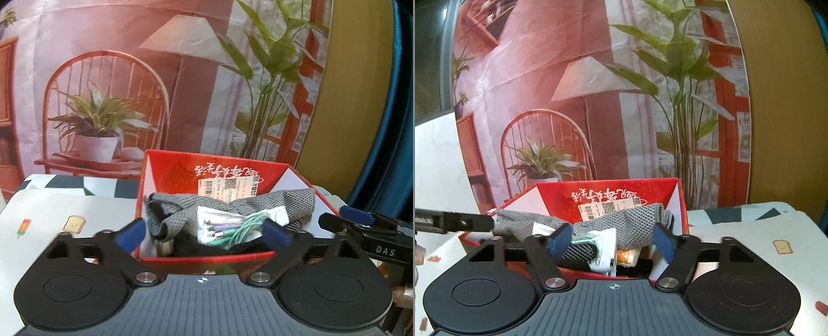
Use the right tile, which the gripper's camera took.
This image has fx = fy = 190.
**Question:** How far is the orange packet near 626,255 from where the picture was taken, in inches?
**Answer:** 9.4 in

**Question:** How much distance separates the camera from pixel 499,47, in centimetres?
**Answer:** 53.5 cm

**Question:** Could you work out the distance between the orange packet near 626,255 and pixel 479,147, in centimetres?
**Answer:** 82.7 cm

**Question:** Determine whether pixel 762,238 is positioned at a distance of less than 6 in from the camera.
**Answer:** nope

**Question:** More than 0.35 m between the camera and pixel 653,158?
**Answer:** yep

